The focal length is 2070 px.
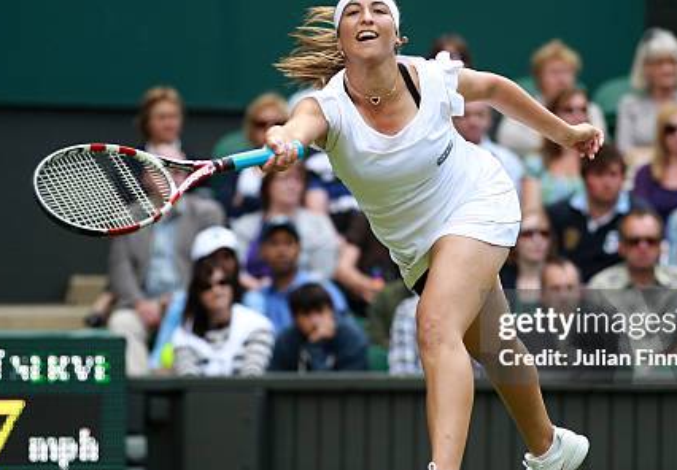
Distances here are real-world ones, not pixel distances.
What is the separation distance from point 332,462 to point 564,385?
113 cm

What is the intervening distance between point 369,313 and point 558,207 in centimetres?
114

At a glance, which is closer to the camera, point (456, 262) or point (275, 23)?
point (456, 262)

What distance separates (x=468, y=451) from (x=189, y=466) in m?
1.28

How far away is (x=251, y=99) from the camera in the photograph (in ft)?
41.9

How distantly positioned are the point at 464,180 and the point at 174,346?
3530 millimetres

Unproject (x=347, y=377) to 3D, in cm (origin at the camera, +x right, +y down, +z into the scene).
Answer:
(4, 65, 948)

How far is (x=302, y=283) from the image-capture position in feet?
33.3

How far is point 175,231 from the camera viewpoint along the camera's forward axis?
1075cm

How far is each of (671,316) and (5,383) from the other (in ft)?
8.67

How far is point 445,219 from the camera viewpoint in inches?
258

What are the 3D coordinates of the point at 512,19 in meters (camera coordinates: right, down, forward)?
(1.11, -1.37, 13.16)

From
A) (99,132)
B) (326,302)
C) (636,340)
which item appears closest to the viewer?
(636,340)

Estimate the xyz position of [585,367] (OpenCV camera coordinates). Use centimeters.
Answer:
(106, 57, 886)

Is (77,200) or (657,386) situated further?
(657,386)

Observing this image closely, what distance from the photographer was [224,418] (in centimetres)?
953

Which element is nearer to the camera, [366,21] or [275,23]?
[366,21]

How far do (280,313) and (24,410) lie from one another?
2.34m

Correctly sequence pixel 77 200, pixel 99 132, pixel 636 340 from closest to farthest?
1. pixel 77 200
2. pixel 636 340
3. pixel 99 132

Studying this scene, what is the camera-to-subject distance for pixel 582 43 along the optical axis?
13.2 metres

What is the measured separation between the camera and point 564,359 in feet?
27.3

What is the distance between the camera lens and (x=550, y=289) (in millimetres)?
9113

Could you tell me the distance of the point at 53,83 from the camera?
12592 mm
